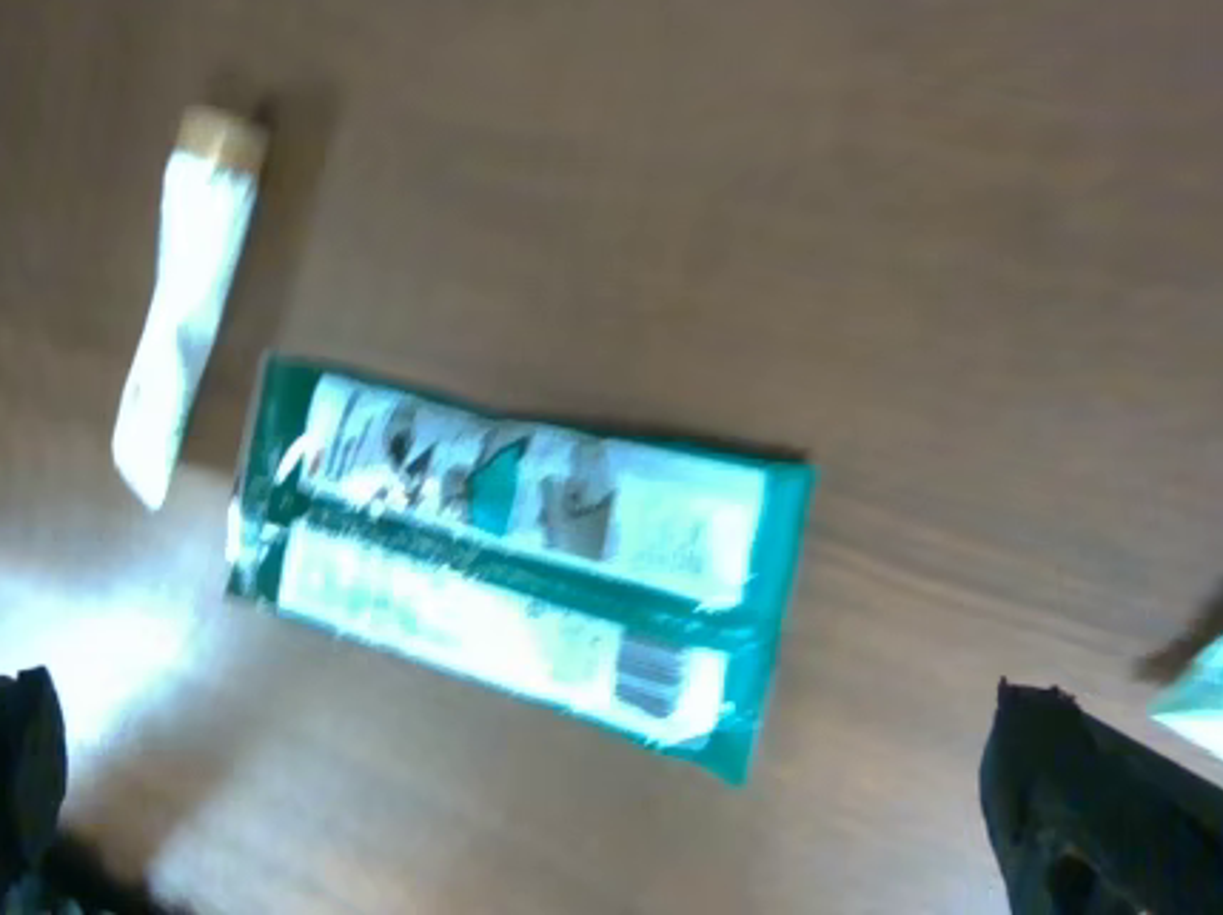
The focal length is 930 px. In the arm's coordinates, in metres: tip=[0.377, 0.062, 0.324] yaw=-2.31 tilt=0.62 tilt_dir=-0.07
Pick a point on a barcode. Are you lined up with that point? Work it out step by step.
Barcode: at (651, 662)
Going straight down, the gripper lands at: (815, 515)
Offset right in the picture: about -0.067 m
Offset up in the picture: about -0.066 m
Picture right, in the arm's axes = (cos(yaw), sin(yaw)) = (cos(-2.31), sin(-2.31)) = (-0.674, -0.739)
Picture up, in the arm's axes = (-sin(yaw), cos(yaw)) = (0.739, -0.674)
Move = offset right * picture right + offset up * picture up = -0.067 * (-0.674, -0.739) + (-0.066) * (0.739, -0.674) = (-0.004, 0.094) m
Goal = tip + move = (0.377, 0.062) + (-0.004, 0.094) = (0.373, 0.156) m
Distance to move = sqrt((-0.004)^2 + 0.094^2) = 0.094 m
Lined up (within 0.02 m)? 0.094 >= 0.02, so no
